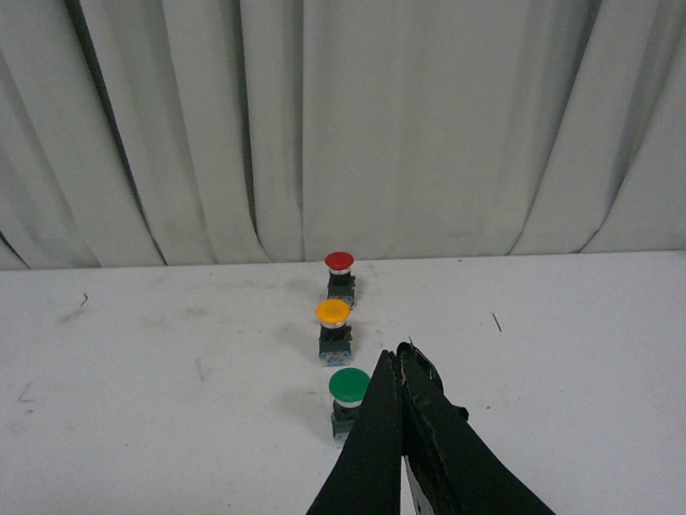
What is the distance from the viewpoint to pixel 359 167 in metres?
0.589

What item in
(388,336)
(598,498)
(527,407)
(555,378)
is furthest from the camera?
(388,336)

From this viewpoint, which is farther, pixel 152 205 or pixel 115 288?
pixel 115 288

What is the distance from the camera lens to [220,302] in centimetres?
62.1

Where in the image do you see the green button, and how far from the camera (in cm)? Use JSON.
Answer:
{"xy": [348, 397], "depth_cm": 37.3}

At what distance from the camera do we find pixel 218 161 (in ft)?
1.873

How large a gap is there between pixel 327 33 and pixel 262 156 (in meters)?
0.174

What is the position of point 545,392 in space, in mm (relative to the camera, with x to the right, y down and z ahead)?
(220, 141, 463)

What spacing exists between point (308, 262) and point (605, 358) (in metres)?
0.435

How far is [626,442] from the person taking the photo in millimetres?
410

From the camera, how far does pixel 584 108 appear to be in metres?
0.537

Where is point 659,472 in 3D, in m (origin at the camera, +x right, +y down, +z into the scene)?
(0.287, 0.190, 0.384)

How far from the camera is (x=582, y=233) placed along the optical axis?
0.663 m

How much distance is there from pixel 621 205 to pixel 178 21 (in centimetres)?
64.0

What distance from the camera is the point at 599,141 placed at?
0.564m

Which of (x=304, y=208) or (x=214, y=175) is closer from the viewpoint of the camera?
(x=214, y=175)

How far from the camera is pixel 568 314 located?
57.0 cm

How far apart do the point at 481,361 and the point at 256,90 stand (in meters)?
0.425
